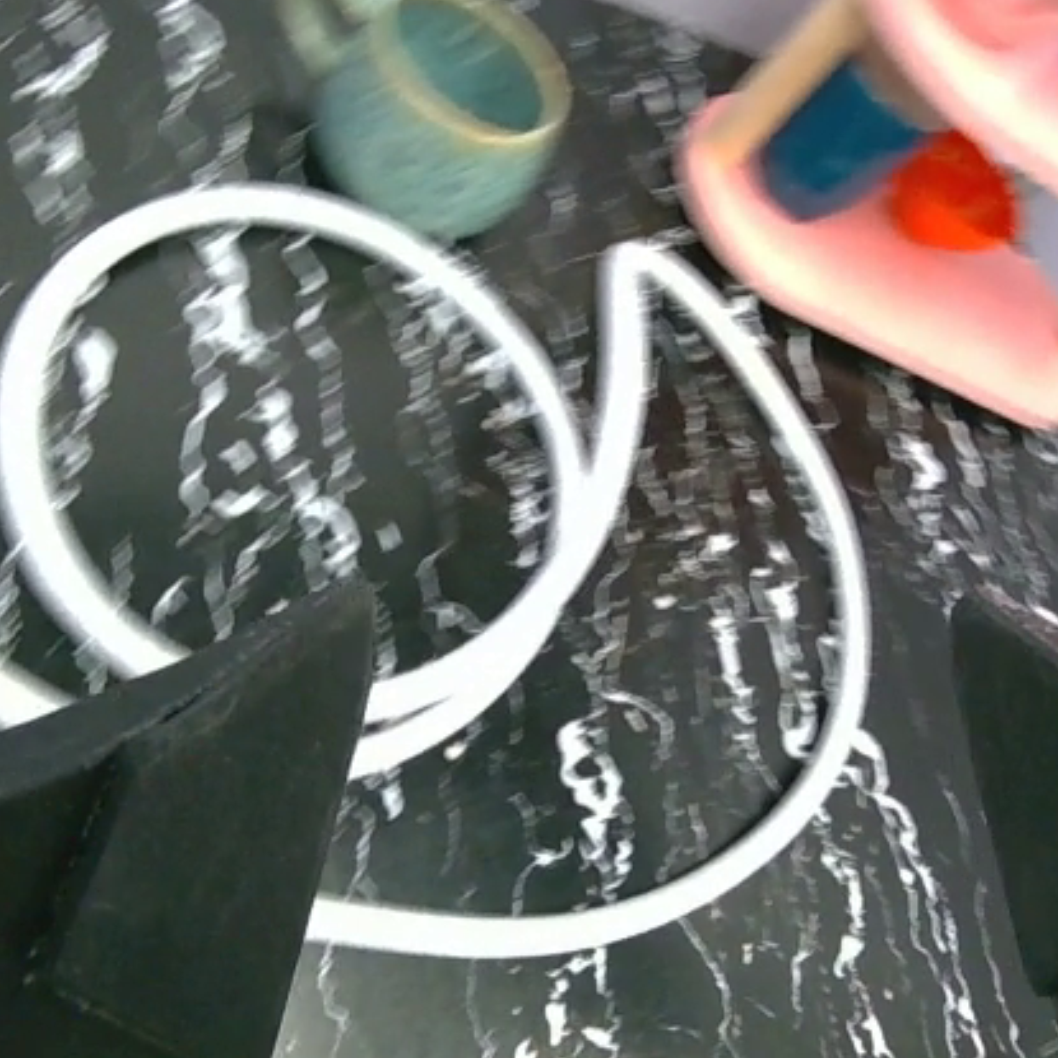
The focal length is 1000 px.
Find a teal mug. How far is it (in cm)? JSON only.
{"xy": [398, 110], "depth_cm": 43.6}
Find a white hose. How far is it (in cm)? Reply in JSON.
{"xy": [432, 699], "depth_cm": 36.0}
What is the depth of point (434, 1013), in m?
0.361
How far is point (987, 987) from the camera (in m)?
0.516
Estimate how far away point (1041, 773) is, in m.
0.114
